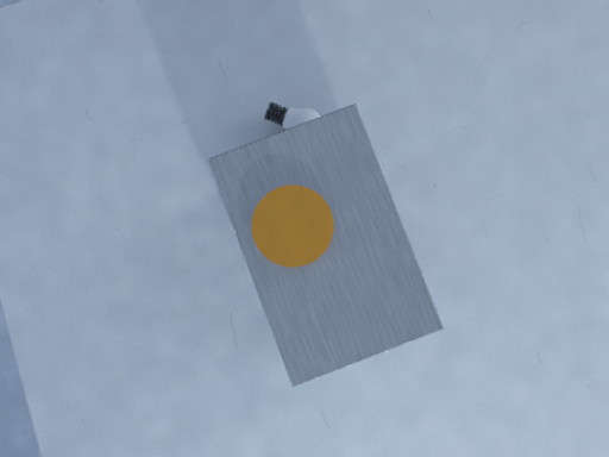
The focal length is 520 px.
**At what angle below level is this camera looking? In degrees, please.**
87°.

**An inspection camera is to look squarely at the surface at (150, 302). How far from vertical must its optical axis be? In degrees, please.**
0°.

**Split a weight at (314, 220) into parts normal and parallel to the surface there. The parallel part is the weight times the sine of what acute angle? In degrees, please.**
0°.

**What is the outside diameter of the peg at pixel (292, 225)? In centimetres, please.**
3.6 cm.

